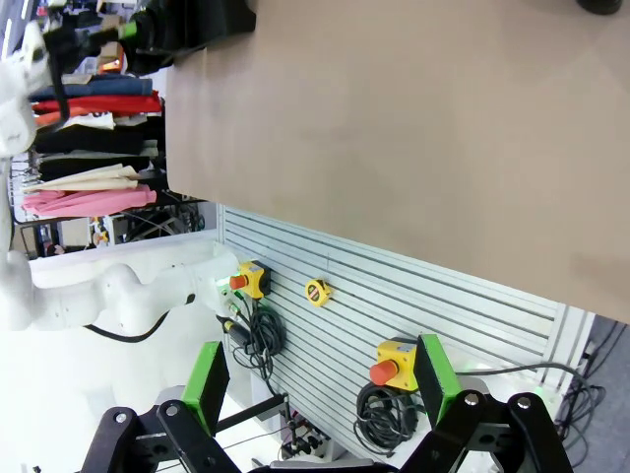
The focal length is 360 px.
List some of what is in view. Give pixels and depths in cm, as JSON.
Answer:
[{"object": "slatted panel", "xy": [325, 267], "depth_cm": 79.0}]

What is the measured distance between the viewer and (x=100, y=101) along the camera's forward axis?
1.481 meters

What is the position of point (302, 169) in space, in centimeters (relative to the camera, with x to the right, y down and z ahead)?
(-2.0, -12.2, 58.0)

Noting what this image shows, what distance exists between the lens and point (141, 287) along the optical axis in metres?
0.856

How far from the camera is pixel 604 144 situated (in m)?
0.248

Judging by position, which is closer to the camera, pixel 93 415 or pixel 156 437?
pixel 156 437

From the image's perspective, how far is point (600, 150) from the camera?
0.252 m

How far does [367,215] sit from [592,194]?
0.298 m

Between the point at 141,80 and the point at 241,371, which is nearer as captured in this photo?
the point at 241,371

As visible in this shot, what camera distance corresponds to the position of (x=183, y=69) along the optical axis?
877 mm

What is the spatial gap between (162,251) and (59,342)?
2.737 ft

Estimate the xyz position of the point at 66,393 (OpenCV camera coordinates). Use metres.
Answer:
(-1.434, 0.865, 1.570)

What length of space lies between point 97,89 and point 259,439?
1751mm

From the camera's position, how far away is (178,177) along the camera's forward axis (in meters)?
0.992

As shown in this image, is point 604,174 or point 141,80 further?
point 141,80

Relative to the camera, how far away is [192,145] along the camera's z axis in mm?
889

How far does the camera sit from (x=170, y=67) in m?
0.943

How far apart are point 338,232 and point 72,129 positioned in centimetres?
166.0
